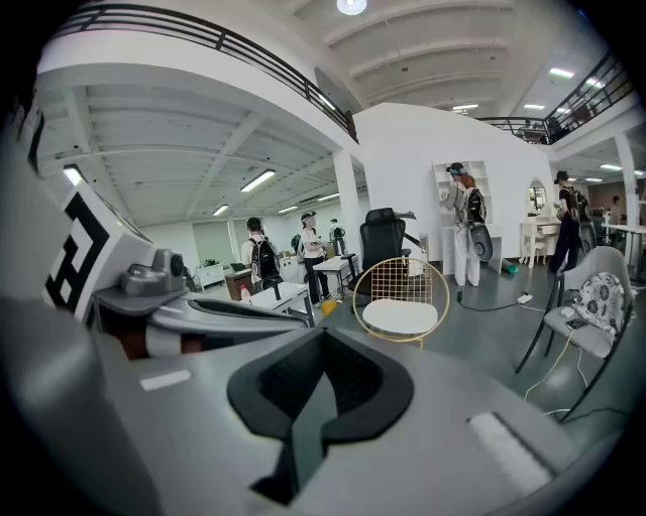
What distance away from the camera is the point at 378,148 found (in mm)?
2720

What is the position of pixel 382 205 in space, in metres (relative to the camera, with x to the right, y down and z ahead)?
(1.205, -1.063, 2.983)

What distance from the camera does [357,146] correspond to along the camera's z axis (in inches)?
109.86

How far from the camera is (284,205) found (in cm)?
549.7

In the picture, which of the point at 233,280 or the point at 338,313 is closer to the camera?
the point at 338,313

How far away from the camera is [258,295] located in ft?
4.464

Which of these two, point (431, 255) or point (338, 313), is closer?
point (338, 313)

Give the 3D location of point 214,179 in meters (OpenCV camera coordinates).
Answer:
(-2.406, -1.674, 2.727)

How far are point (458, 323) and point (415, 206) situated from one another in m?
2.255

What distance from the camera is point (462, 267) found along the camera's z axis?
160.8 centimetres

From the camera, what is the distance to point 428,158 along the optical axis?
7.347ft

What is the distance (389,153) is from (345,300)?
294.8cm

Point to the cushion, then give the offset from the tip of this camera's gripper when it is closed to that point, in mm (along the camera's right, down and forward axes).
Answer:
[401,316], offset (421, 276, 633)

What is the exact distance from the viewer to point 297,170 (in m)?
3.397

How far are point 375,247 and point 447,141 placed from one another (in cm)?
263.6

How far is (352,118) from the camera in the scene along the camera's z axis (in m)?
2.816

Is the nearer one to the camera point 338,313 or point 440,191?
point 338,313

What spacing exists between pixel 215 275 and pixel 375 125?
6645mm
